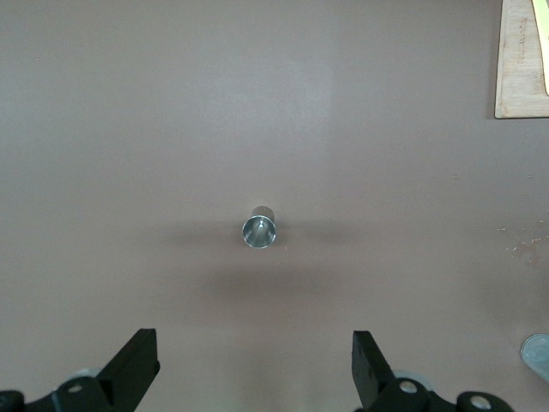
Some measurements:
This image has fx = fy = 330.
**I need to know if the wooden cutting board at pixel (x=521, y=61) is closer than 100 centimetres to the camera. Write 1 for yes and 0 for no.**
1

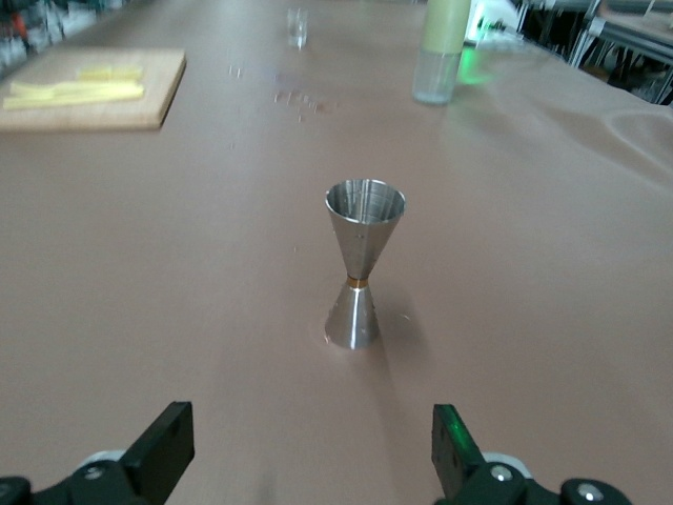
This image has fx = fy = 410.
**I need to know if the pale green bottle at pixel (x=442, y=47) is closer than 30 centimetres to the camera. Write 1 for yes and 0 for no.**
0

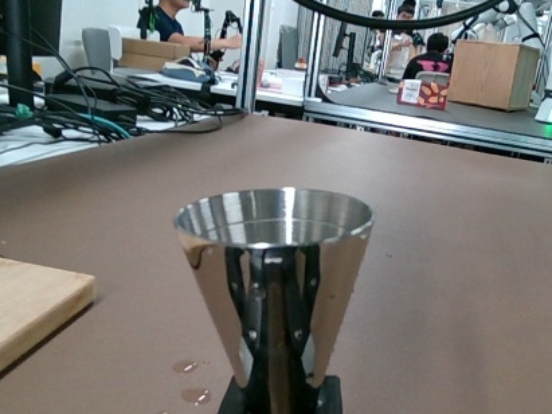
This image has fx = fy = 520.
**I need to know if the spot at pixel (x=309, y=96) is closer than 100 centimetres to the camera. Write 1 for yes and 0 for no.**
0

